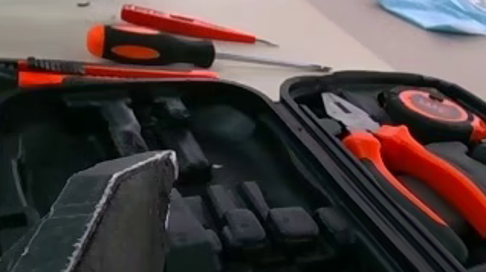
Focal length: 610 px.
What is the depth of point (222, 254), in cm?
23.3
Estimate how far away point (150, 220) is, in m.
0.09
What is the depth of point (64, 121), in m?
0.30
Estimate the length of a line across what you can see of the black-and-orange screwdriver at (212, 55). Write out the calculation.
Physical size ≈ 18.3 cm
Edge pixels: (87, 39), (330, 70)
Apparent size = √((330 − 87)² + (70 − 39)²) = 245 px
